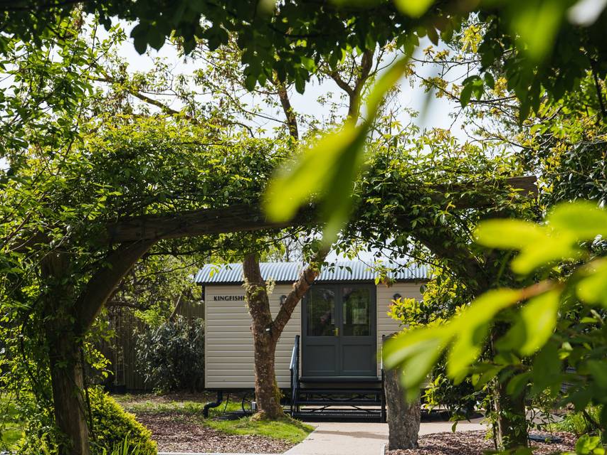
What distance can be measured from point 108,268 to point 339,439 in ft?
17.4

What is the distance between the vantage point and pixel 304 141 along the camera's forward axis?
5844 millimetres

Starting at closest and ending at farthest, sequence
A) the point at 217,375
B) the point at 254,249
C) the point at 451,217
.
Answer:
the point at 451,217 < the point at 254,249 < the point at 217,375

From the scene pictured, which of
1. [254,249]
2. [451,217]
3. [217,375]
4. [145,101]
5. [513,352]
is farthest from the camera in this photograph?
[217,375]

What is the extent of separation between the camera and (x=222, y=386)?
1394 centimetres

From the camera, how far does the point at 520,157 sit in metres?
5.02

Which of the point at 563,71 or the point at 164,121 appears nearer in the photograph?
the point at 563,71

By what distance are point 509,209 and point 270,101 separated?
19.2ft

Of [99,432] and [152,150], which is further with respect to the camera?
[99,432]

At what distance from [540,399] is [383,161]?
2.20 m

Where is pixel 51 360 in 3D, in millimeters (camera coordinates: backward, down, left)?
(-5227, 1076, 2042)

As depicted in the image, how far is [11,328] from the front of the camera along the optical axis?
526 cm

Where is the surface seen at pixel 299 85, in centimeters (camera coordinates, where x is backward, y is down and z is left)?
(-212, -47, 1)

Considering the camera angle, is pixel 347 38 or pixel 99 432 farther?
pixel 99 432

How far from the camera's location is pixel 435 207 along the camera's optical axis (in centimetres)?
496

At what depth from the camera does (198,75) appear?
31.5ft

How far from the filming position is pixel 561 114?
4.17 metres

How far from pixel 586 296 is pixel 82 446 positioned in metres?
5.48

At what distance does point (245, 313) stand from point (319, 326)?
1.70 metres

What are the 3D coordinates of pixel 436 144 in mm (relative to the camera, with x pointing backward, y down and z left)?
(-5168, -666, -1069)

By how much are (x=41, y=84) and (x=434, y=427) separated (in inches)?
349

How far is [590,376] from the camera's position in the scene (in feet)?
3.13

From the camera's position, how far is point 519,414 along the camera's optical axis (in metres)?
4.89
